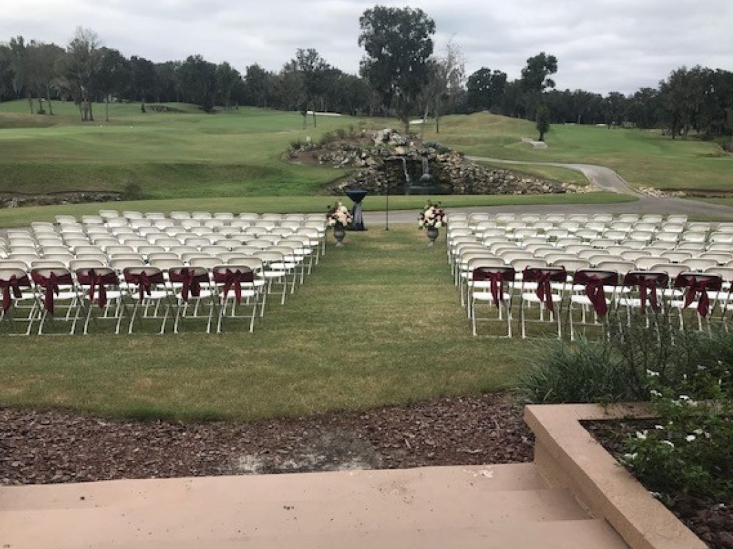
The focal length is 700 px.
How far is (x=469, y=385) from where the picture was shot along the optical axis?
705 centimetres

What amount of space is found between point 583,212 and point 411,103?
53.6 meters

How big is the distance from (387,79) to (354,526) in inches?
3047

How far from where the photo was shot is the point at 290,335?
9466 mm

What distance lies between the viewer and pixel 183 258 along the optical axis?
1113cm

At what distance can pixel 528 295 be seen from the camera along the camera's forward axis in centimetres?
981

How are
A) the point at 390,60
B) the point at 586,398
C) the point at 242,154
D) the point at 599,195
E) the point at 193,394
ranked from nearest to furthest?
the point at 586,398 < the point at 193,394 < the point at 599,195 < the point at 242,154 < the point at 390,60

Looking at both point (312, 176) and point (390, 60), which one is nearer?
point (312, 176)

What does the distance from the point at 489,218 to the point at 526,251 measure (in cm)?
998

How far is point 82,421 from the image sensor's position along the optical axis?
620 cm

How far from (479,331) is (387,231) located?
13005 millimetres

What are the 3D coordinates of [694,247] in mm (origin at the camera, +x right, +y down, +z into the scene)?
(6217, -514, 13187)

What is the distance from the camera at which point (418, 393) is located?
22.5 feet

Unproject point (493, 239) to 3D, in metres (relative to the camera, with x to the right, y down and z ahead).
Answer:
(2.63, -0.73, 14.41)

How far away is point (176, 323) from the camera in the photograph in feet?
32.0

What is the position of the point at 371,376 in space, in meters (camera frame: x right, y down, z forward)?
(0.06, 1.09, 7.40)

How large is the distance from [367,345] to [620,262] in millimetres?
3860

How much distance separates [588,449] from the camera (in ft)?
13.6

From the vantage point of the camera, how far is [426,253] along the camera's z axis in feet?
59.6

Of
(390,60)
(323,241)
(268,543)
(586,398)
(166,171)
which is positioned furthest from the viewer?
(390,60)

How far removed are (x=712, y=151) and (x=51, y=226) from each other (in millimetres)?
73498

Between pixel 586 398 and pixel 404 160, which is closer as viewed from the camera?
pixel 586 398

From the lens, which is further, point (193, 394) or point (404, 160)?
point (404, 160)
